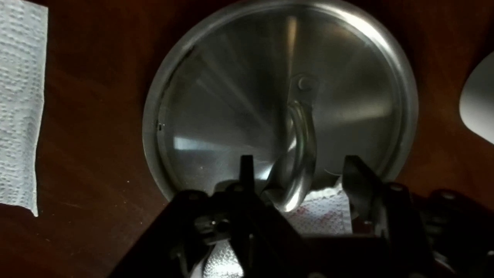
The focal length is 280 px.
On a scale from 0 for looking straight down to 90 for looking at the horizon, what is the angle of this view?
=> approx. 27°
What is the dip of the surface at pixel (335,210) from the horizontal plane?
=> approx. 6°
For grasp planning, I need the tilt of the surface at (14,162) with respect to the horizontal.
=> approx. 2°
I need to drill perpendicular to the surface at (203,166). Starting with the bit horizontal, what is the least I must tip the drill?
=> approx. 89°
